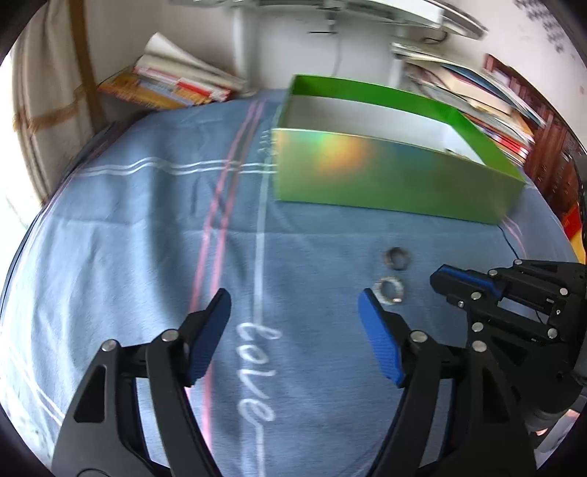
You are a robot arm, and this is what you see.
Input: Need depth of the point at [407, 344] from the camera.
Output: 70 mm
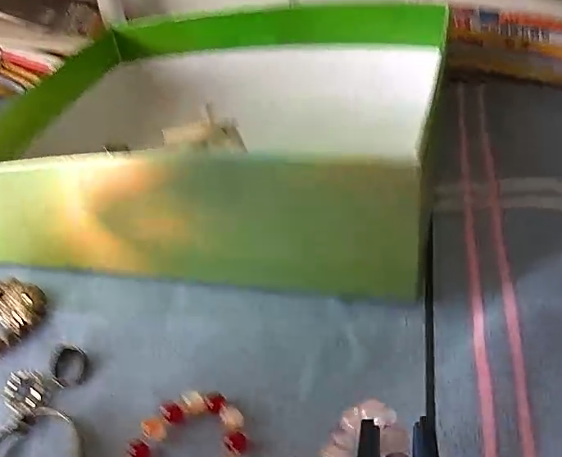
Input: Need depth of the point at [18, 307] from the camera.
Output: 247 mm
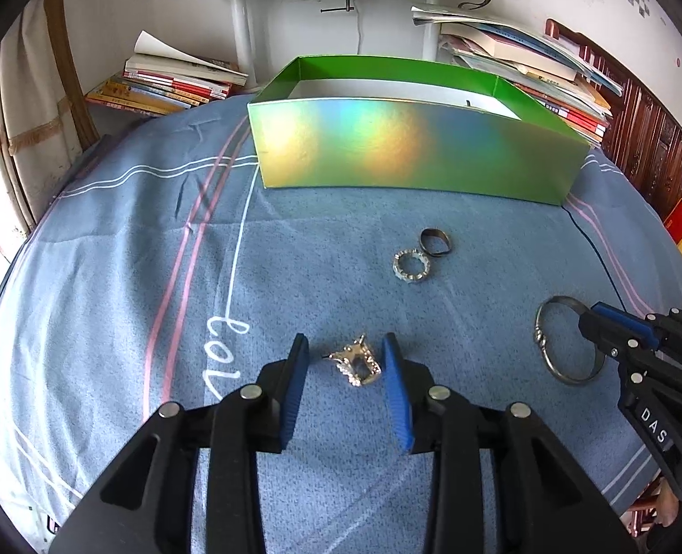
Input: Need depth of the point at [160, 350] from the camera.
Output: 128 mm
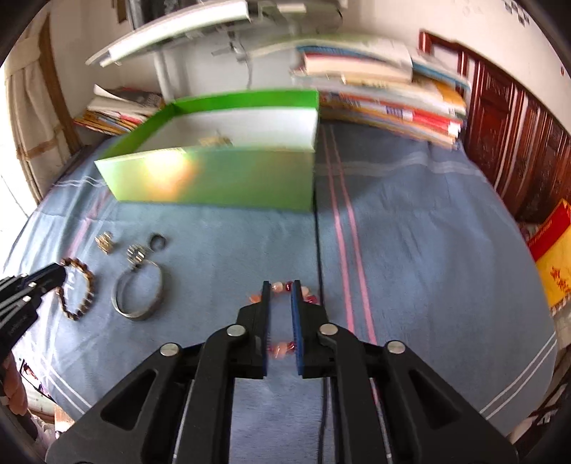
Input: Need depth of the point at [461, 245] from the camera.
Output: 180 mm
